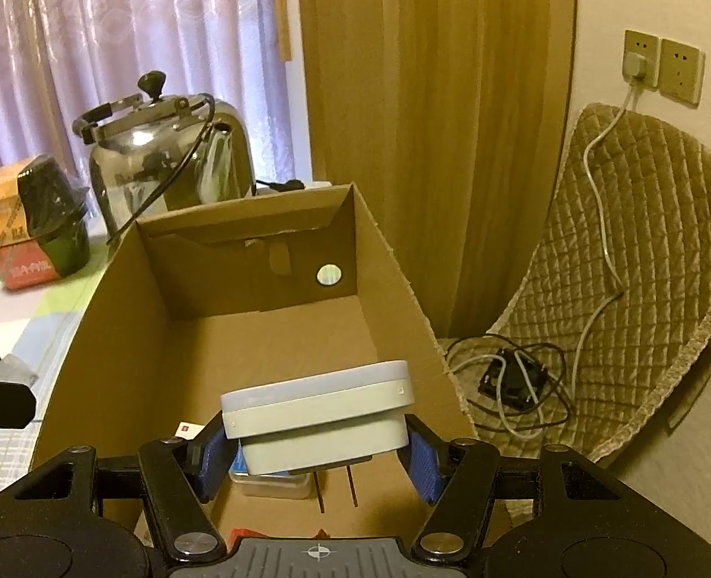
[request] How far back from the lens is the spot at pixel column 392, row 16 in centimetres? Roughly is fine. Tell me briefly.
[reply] About 56cm from the camera.
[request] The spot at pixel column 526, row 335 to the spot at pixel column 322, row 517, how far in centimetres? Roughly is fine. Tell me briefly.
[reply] approx 66cm
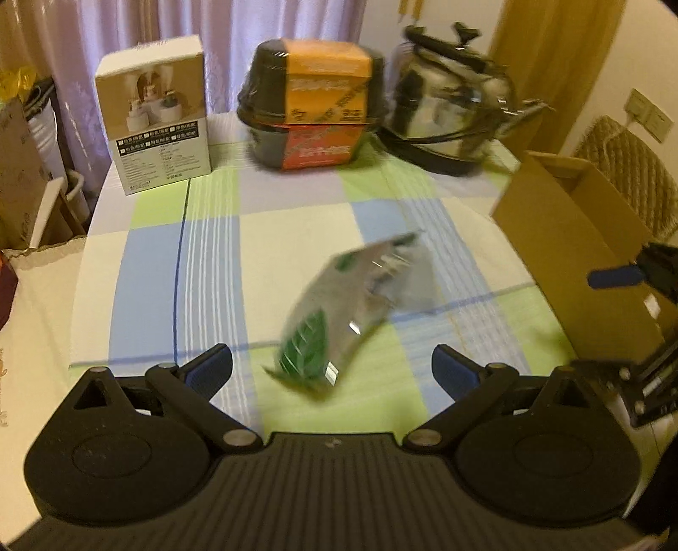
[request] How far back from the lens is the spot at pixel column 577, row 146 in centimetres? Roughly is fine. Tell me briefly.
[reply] About 75cm from the camera.
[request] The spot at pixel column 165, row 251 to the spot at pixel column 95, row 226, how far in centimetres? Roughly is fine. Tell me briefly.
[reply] approx 12cm
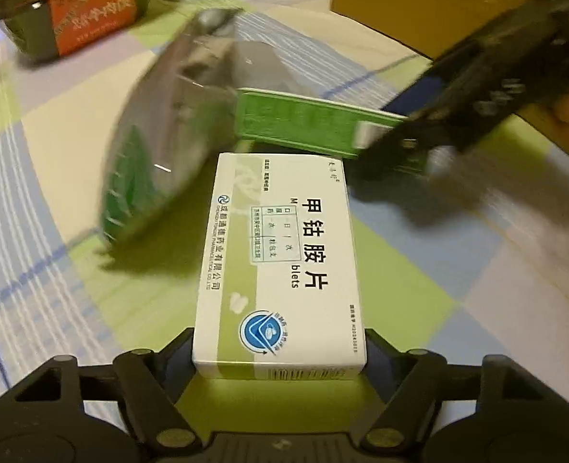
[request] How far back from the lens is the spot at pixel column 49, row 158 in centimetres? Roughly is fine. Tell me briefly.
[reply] About 22cm from the camera.
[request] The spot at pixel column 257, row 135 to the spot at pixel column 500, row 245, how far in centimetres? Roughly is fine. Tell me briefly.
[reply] approx 17cm
